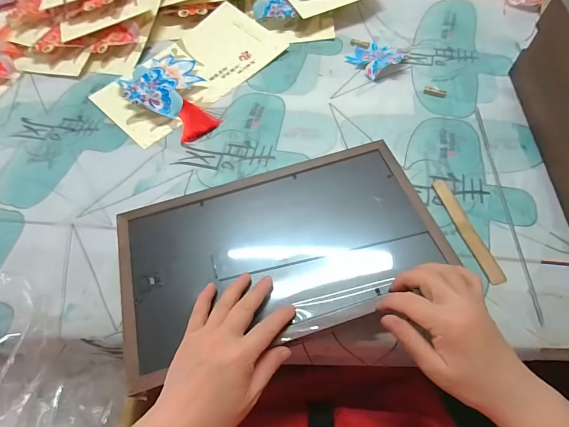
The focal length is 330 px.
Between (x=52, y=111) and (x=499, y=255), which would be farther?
(x=52, y=111)

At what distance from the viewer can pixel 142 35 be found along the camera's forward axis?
0.625 meters

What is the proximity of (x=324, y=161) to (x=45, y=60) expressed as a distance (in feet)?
1.942

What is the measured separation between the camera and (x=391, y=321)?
294mm

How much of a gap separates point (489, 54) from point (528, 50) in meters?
0.094

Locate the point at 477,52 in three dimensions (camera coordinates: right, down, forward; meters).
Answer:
(0.349, -0.292, 0.599)

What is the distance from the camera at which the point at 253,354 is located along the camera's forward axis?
0.279 meters

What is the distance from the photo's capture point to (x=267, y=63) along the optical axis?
0.599 meters

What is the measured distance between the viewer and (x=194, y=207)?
15.67 inches

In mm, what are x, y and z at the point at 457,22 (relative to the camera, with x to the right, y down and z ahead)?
(329, -362, 627)

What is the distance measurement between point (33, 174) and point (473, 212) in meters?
0.621

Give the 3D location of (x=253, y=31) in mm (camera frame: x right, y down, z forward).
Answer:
(-59, -350, 636)

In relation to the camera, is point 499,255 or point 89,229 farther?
point 89,229

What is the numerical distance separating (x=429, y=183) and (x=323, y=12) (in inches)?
16.01

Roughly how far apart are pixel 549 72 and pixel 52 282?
700 mm

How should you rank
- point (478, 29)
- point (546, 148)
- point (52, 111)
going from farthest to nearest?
point (478, 29) > point (52, 111) > point (546, 148)

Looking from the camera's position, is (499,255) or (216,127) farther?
(216,127)

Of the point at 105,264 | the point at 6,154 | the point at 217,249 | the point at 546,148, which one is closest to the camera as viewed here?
the point at 217,249

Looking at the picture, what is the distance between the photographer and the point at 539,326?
1.151 feet

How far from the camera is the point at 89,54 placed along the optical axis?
618 millimetres

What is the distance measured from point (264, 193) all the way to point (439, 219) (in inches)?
8.97

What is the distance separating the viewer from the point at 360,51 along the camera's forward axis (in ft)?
1.993

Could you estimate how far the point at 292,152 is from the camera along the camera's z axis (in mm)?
492
